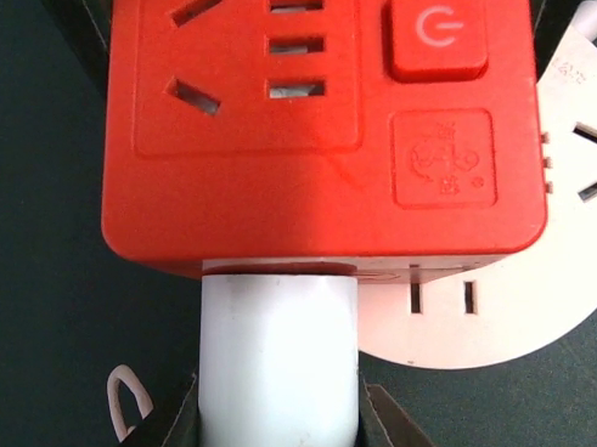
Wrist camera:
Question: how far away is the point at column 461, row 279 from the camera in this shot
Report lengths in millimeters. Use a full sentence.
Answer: Along the camera's viewing axis, the point at column 461, row 279 is 129 mm out.

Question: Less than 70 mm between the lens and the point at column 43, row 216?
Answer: no

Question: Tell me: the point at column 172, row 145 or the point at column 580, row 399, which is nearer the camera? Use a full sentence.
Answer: Checking the point at column 172, row 145 against the point at column 580, row 399, the one with less depth is the point at column 172, row 145.

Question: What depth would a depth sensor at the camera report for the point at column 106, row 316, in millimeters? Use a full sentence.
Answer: From the lens, the point at column 106, row 316 is about 152 mm away.

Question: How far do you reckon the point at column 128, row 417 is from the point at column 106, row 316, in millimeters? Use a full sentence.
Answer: As the crow flies, the point at column 128, row 417 to the point at column 106, row 316 is 33 mm.

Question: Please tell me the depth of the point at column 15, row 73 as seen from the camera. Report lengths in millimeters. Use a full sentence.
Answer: Relative to the camera, the point at column 15, row 73 sits at a depth of 171 mm.

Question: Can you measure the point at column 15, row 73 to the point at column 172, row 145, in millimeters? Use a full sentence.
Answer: The estimated distance from the point at column 172, row 145 to the point at column 15, row 73 is 145 mm.

